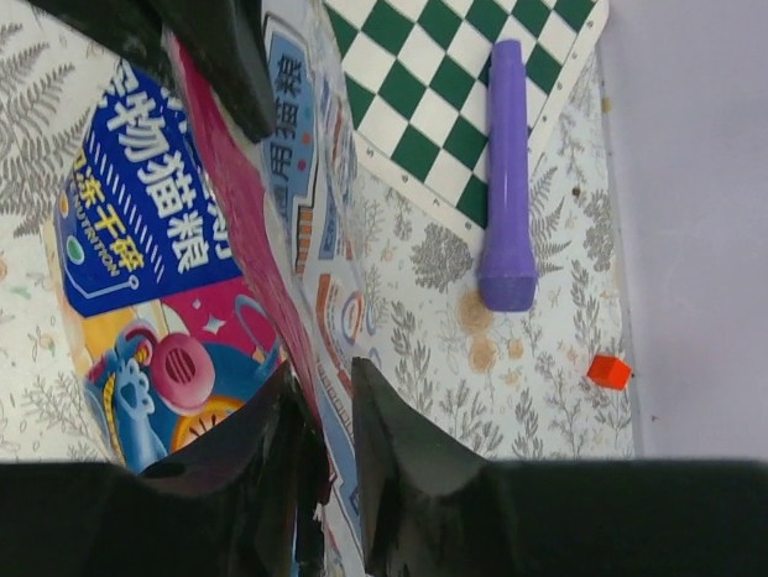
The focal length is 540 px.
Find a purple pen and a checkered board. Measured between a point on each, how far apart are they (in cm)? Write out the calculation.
Purple pen: pixel (505, 269), depth ≈ 44.4 cm
Checkered board: pixel (414, 43), depth ≈ 44.9 cm
Gap across the image ≈ 20.4 cm
Depth gap = 44.9 - 44.4 = 0.5 cm
Straight-line distance = √(gap across the image² + depth gap²) = √(20.4² + 0.5²) = 20.4 cm
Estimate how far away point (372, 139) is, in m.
0.436
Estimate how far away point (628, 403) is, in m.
0.557
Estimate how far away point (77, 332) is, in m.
0.243
